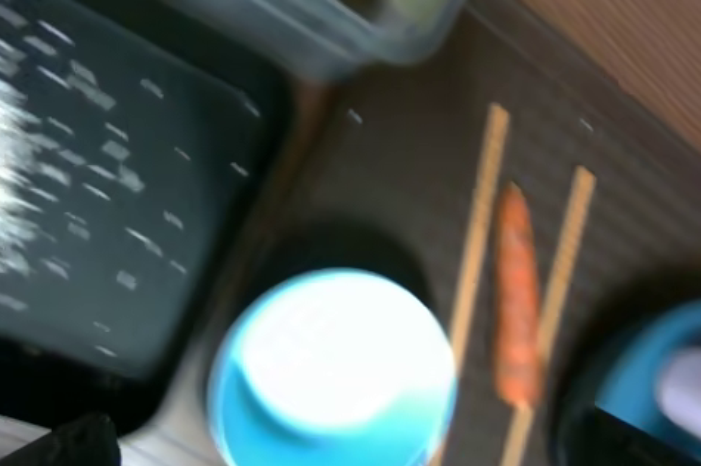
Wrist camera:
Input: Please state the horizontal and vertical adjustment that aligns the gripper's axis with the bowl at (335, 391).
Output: 0.1 centimetres left, then 10.7 centimetres down
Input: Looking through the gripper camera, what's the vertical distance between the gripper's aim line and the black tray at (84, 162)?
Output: 1.7 centimetres up
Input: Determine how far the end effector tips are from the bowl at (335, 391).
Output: 17.4 centimetres
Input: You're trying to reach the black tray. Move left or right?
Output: left
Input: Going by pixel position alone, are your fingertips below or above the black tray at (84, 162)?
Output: below
